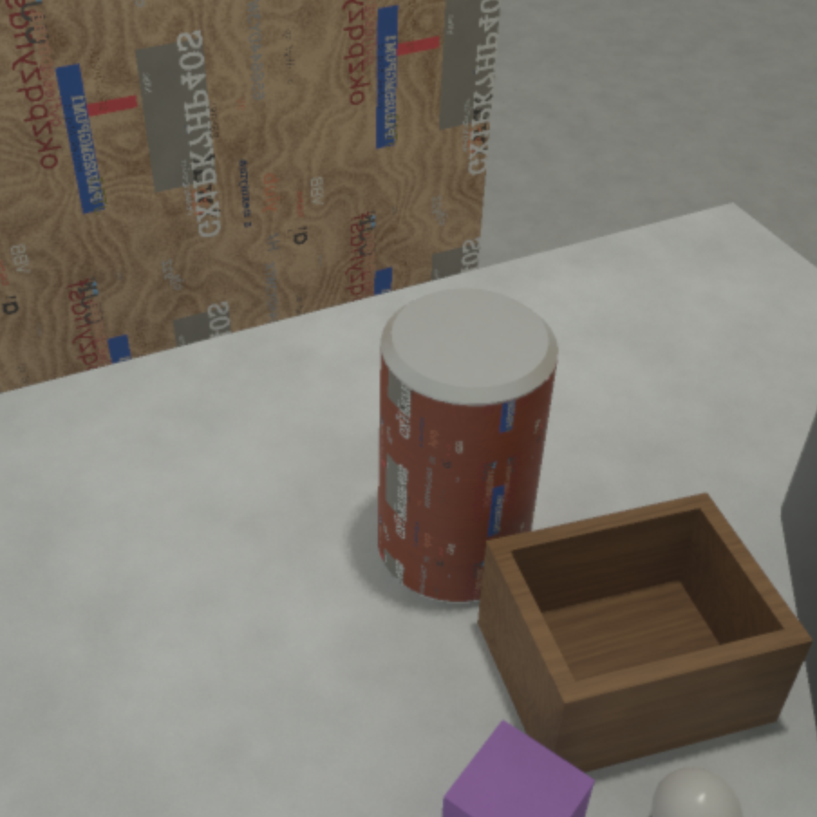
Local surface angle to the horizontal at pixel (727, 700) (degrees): 90 deg
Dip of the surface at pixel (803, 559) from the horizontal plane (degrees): 90 deg
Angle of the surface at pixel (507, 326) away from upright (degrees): 90 deg
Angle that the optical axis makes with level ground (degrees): 43 deg
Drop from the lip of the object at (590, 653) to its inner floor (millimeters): 45 millimetres
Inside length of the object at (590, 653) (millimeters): 80 millimetres
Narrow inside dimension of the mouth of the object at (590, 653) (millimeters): 59 millimetres
